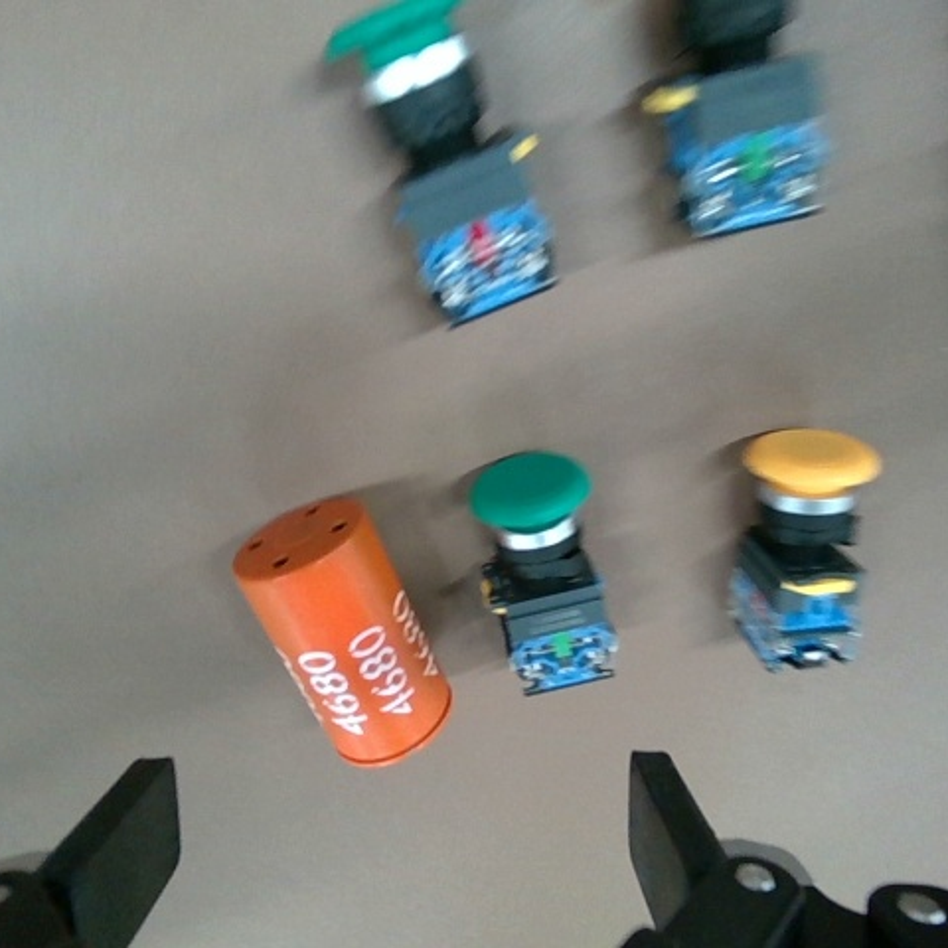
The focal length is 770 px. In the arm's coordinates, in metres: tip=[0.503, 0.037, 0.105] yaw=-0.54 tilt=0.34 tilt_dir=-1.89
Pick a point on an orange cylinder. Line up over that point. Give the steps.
Orange cylinder: pixel (316, 577)
Going straight down, the gripper lands at: (400, 529)
Offset right in the picture ≈ -0.025 m
Offset up in the picture ≈ 0.008 m (measured parallel to the ground, though from here the point appears below the landing spot)
Picture right, in the arm's axes = (cos(yaw), sin(yaw)) = (cos(-0.54), sin(-0.54)) = (0.858, -0.514)
Picture up, in the arm's axes = (-sin(yaw), cos(yaw)) = (0.514, 0.858)
Move = offset right × picture right + offset up × picture up = -0.025 × (0.858, -0.514) + 0.008 × (0.514, 0.858) = (-0.017, 0.020) m
Target = tip + move = (0.503, 0.037) + (-0.017, 0.020) = (0.486, 0.057) m
Length of the move = √((-0.017)² + 0.020²) = 0.026 m
Lined up before the move (within 0.02 m)? 0.026 ≥ 0.02, so no
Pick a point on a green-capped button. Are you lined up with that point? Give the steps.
Green-capped button: pixel (526, 492)
Going straight down, the gripper lands at: (400, 529)
Offset right in the picture ≈ 0.040 m
Offset up in the picture ≈ 0.023 m
Picture right, in the arm's axes = (cos(yaw), sin(yaw)) = (cos(-0.54), sin(-0.54)) = (0.858, -0.514)
Picture up, in the arm's axes = (-sin(yaw), cos(yaw)) = (0.514, 0.858)
Move = offset right × picture right + offset up × picture up = 0.040 × (0.858, -0.514) + 0.023 × (0.514, 0.858) = (0.046, -0.001) m
Target = tip + move = (0.503, 0.037) + (0.046, -0.001) = (0.549, 0.036) m
Length of the move = √(0.046² + (-0.001)²) = 0.046 m
Lined up (within 0.02 m)? 0.046 ≥ 0.02, so no
